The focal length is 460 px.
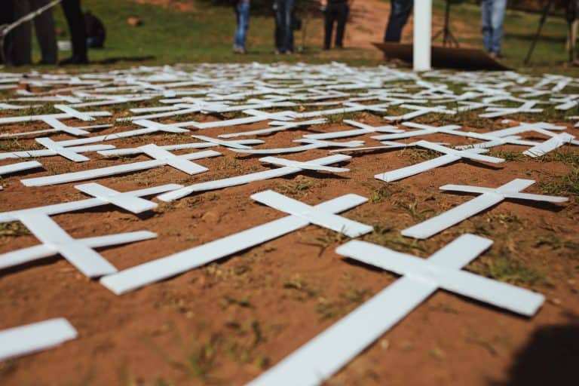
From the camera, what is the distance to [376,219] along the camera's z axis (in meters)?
1.72

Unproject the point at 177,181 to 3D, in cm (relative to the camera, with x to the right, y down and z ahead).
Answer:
(-52, -5, 212)

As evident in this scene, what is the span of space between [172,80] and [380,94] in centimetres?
249

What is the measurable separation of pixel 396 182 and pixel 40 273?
4.90 feet

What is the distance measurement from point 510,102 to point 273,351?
414cm

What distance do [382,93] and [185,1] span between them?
1911 centimetres

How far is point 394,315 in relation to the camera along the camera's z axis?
113cm

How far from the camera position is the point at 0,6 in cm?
679

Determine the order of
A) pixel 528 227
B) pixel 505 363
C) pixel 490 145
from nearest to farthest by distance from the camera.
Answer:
1. pixel 505 363
2. pixel 528 227
3. pixel 490 145

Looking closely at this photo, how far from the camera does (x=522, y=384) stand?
0.96m

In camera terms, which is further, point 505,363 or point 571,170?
point 571,170

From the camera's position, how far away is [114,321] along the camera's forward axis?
1118mm

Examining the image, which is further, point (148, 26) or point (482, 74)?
point (148, 26)

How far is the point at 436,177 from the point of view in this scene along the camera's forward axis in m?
2.24

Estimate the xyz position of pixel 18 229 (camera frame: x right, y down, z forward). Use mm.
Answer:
(-915, 123, 1555)

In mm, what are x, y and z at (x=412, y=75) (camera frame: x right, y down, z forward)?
(1755, -1690, 6598)

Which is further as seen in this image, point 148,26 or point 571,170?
point 148,26

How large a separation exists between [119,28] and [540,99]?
47.8 ft

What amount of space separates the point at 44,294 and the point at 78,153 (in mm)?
1516

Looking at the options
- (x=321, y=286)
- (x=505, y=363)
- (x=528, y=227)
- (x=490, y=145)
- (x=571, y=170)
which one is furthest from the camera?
(x=490, y=145)

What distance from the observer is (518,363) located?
3.34 ft

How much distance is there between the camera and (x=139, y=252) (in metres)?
1.44

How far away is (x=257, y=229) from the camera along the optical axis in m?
1.56
